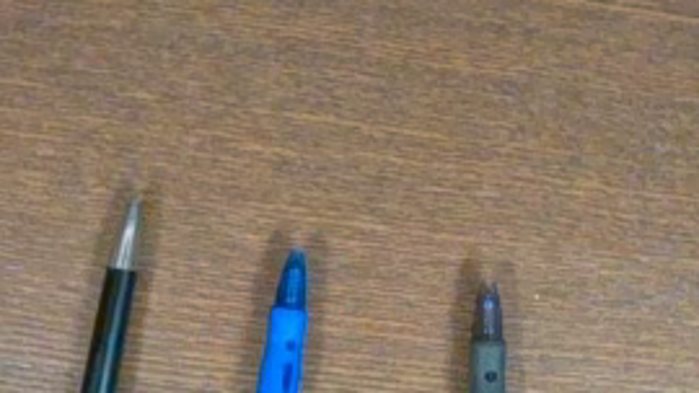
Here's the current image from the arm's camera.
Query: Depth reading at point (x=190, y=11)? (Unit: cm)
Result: 25.8
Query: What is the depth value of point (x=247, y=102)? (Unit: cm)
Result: 25.6
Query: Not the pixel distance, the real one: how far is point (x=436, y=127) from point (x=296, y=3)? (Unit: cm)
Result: 5.7
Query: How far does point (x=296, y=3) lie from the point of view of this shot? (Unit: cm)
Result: 25.8
